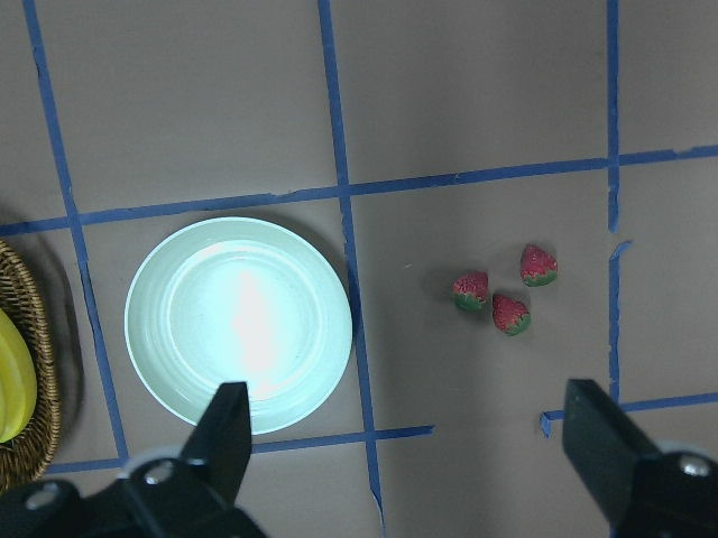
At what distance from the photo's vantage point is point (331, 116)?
0.445 meters

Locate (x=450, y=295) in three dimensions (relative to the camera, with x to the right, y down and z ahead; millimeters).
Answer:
(75, 26, 480)

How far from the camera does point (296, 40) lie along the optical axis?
43.2 centimetres

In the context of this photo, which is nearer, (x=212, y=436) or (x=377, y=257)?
(x=212, y=436)

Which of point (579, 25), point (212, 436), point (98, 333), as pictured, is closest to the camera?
point (212, 436)

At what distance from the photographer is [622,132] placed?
455 mm

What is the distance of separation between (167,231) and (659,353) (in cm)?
46.8

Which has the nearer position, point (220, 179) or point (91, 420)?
point (220, 179)

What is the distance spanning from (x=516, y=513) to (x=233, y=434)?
0.486 metres

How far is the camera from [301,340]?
0.476 m

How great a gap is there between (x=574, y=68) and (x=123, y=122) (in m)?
0.383

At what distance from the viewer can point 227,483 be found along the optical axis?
121 mm

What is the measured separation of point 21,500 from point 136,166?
404 millimetres

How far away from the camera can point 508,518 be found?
0.528 meters

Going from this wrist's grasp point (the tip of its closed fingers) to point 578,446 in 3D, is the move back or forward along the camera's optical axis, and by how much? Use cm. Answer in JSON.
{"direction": "back", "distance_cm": 2.4}

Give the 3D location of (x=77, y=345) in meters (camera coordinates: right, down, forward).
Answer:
(-0.265, 0.072, 0.478)

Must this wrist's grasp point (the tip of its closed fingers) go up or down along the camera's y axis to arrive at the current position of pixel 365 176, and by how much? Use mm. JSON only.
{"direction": "up", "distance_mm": 118}

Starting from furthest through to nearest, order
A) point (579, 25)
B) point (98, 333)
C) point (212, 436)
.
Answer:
point (98, 333)
point (579, 25)
point (212, 436)

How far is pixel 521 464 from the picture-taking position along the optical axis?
0.516 meters

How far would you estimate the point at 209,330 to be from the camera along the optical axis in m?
0.473

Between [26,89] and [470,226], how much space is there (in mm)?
393

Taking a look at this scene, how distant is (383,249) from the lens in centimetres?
46.9

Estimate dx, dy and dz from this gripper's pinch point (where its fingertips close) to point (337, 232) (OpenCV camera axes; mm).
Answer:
(-39, -69, 306)

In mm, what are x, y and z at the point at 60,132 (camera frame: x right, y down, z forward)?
(-259, -113, 441)

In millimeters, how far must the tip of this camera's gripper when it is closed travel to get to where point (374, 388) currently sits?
345

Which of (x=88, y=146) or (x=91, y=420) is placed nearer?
(x=88, y=146)

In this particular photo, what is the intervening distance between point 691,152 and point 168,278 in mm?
472
